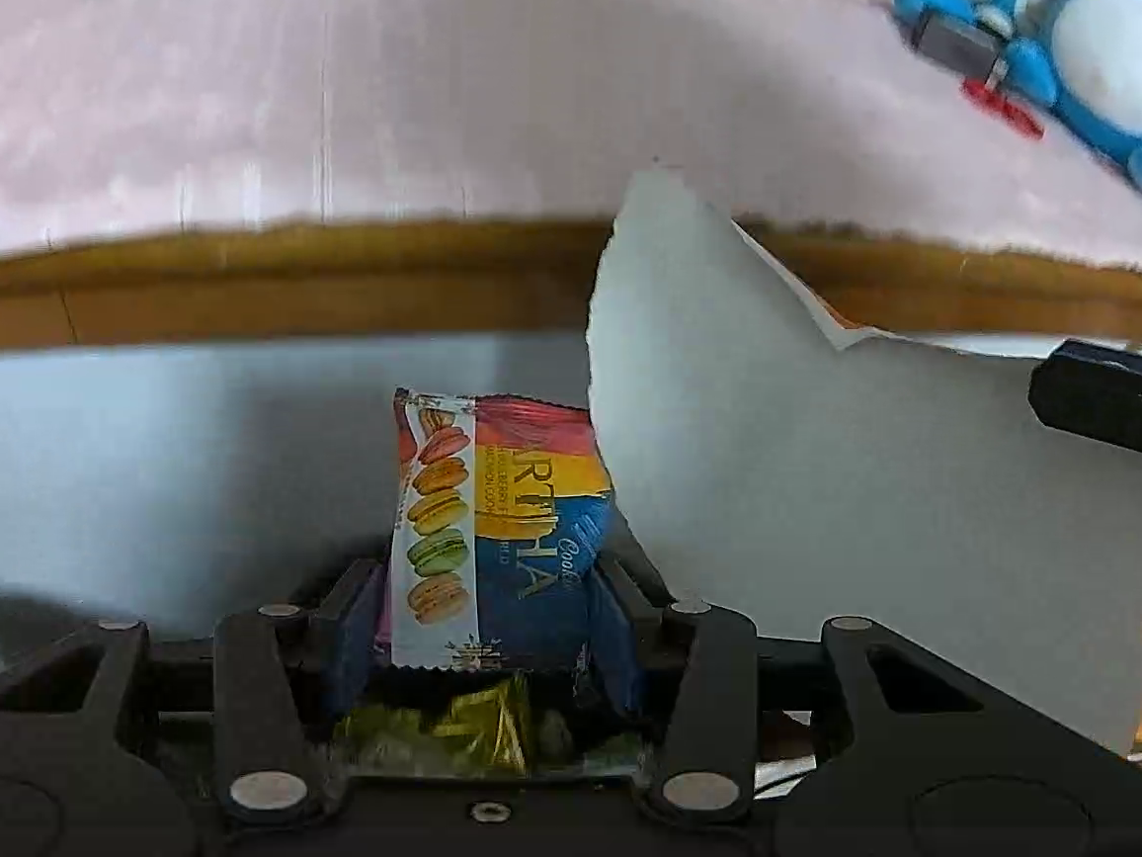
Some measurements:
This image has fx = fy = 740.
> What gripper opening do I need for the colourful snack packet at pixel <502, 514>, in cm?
4 cm
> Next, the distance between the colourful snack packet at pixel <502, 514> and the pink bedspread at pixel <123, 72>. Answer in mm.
255 mm
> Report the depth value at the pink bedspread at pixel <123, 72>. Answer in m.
0.27 m
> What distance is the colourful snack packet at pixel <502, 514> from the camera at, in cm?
16 cm
